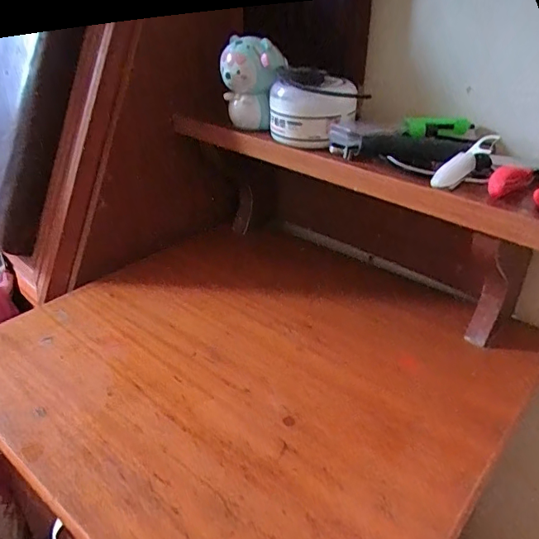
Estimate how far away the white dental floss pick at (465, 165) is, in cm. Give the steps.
Edge pixels: (434, 188), (497, 134)
Physical size parallel to the image plane: about 7.3 cm
Size in pixels = sqrt((497 - 434)^2 + (188 - 134)^2) = 83 px
Focal length: about 490 px
Distance = focal length * physical size / size in pixels = 490 * 7.3 / 83 = 43.1 cm
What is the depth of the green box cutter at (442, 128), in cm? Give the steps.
Edge pixels: (401, 125), (474, 127)
Physical size parallel to the image plane: about 7.8 cm
Size in pixels = sqrt((474 - 401)^2 + (127 - 125)^2) = 73 px
Distance = focal length * physical size / size in pixels = 490 * 7.8 / 73 = 52.4 cm
